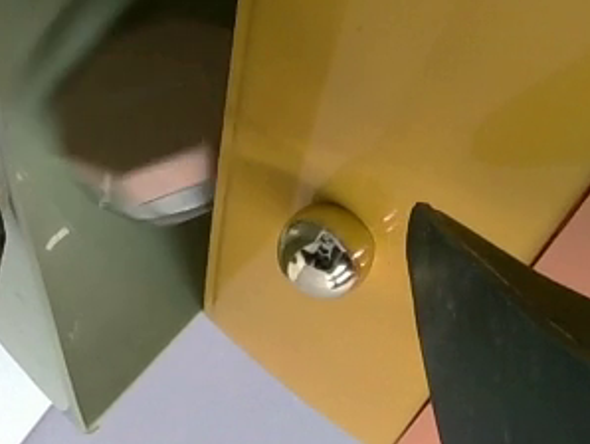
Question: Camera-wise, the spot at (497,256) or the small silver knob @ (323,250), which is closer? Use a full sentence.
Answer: In the depth comparison of the spot at (497,256) and the small silver knob @ (323,250), the closer one is the spot at (497,256).

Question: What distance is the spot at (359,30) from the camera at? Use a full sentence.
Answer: In this image, the depth of the spot at (359,30) is roughly 14.9 cm.

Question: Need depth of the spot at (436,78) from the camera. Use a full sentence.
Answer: Along the camera's viewing axis, the spot at (436,78) is 14.6 cm out.

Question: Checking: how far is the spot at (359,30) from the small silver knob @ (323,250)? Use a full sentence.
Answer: The segment joining the spot at (359,30) and the small silver knob @ (323,250) has a length of 5.8 cm.

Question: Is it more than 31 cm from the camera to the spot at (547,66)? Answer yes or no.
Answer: No.

